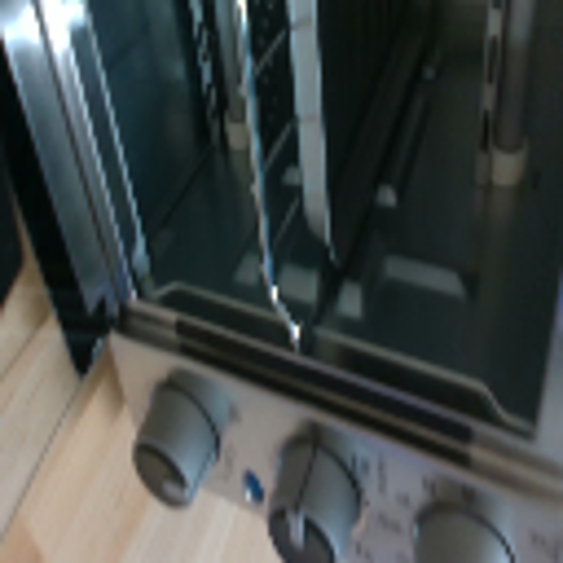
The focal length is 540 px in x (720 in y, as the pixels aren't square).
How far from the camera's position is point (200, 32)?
27.0 centimetres

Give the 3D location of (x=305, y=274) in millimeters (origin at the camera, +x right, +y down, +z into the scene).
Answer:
(10, -2, 224)

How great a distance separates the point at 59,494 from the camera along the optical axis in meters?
0.252

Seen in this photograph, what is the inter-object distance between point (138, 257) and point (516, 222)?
16.2 cm

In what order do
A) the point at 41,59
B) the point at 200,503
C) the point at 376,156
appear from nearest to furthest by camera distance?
the point at 41,59
the point at 376,156
the point at 200,503

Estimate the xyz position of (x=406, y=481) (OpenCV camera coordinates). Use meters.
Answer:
(0.045, 0.054, 0.197)

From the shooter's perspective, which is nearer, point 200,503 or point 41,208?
point 41,208

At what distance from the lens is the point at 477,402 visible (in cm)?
18.5

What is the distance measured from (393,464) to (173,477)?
9.0cm

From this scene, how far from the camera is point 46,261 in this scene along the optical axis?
211 mm

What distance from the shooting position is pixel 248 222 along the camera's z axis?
252 mm

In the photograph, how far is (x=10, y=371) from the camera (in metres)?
0.216

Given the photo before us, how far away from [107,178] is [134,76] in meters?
0.040

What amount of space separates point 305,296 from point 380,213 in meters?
0.050

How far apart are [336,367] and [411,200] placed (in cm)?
7.9

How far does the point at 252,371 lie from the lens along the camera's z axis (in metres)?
0.215

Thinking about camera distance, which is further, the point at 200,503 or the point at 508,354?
the point at 200,503

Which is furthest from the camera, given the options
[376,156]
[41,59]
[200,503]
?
[200,503]

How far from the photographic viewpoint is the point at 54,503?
0.250 metres

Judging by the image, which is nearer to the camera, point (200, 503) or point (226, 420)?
point (226, 420)

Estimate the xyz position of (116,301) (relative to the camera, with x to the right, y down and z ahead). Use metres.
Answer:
(-0.071, 0.007, 0.235)

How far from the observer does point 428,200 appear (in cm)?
24.6

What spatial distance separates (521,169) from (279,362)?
12.9 centimetres
